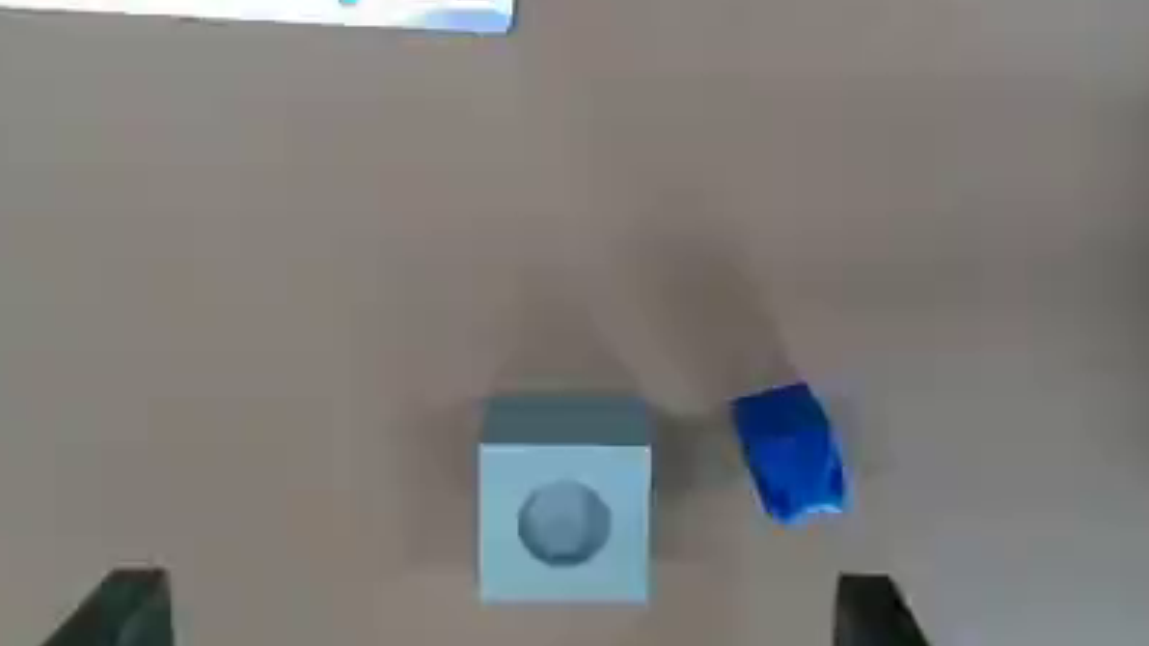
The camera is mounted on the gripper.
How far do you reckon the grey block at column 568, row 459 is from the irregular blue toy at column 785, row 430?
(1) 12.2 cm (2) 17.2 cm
(1)
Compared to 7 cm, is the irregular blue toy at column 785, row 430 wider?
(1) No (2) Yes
(1)
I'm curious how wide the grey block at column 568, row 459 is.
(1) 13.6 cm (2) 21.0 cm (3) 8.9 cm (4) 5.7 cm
(3)
